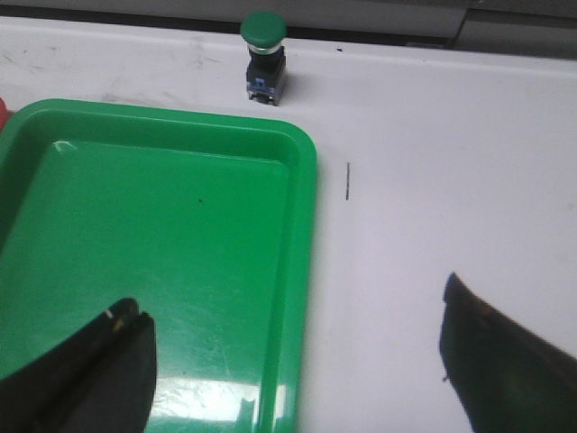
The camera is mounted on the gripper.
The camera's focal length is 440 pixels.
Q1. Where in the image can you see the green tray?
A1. (302, 226)

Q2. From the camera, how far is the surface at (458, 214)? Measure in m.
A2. Approx. 0.373 m.

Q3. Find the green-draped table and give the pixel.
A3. Not in view.

